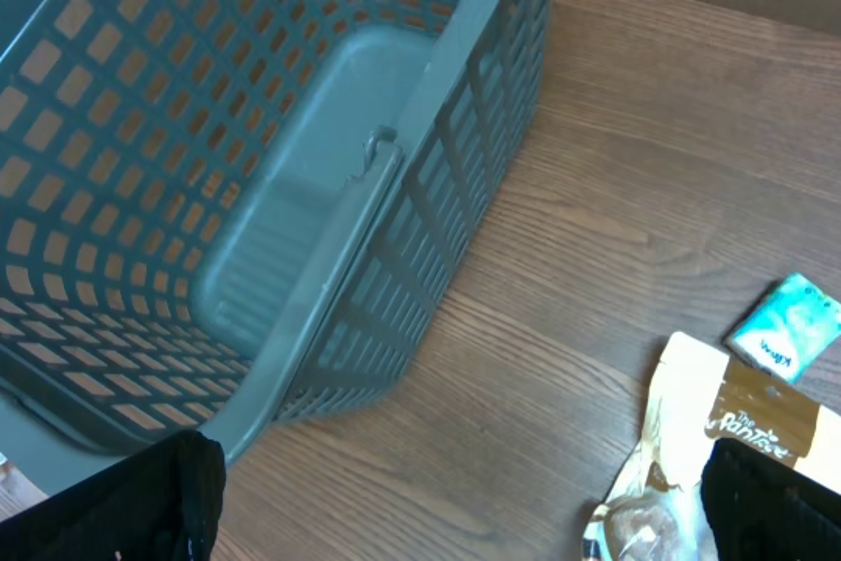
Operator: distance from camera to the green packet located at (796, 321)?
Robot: I'd say 37.8 cm.
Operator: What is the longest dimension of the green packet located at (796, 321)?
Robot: 7.7 cm end to end.
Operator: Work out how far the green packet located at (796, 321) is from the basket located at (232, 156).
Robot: Roughly 49.5 cm in a straight line.
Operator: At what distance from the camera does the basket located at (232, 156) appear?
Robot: Roughly 46.8 cm from the viewpoint.
